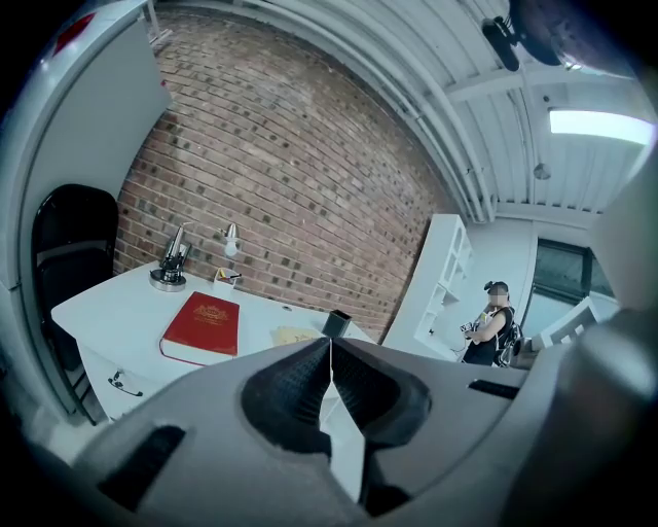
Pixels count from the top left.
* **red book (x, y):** (203, 324)
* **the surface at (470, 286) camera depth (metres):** 1.6
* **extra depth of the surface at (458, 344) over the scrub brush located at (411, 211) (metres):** No scrub brush in view
